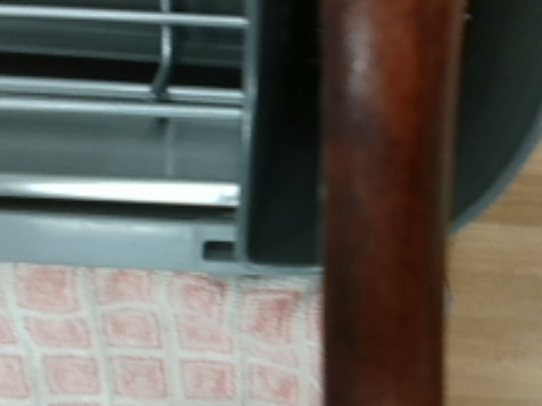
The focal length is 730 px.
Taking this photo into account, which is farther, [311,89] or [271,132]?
[311,89]

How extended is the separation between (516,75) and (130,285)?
0.13 meters

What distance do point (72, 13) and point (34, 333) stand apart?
9.9 centimetres

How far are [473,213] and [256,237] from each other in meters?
0.04

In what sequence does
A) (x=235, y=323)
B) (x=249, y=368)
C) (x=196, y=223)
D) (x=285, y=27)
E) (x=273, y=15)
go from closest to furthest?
1. (x=273, y=15)
2. (x=285, y=27)
3. (x=196, y=223)
4. (x=235, y=323)
5. (x=249, y=368)

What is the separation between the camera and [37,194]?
0.18 metres

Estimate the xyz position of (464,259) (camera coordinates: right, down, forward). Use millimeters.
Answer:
(89, 26, 332)

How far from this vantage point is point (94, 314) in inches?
8.88

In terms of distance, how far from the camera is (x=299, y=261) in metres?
0.15

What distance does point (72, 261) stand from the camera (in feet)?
0.63

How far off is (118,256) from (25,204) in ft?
0.09

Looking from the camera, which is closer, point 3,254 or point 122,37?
point 3,254

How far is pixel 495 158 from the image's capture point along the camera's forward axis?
0.448ft

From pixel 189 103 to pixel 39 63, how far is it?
6.1 centimetres

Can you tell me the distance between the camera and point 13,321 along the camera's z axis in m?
0.23

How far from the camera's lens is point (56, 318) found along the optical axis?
0.22 meters

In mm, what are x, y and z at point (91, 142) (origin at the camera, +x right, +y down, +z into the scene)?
(-47, -16, 194)

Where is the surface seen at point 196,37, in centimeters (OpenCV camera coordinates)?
(-2.4, -5.4, 23.9)

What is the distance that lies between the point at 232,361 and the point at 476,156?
0.409 ft

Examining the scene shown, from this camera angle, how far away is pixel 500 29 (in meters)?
0.15

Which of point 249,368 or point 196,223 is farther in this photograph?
point 249,368

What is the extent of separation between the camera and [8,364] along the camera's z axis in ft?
0.80

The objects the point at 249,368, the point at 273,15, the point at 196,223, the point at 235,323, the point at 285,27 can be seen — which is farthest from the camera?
the point at 249,368
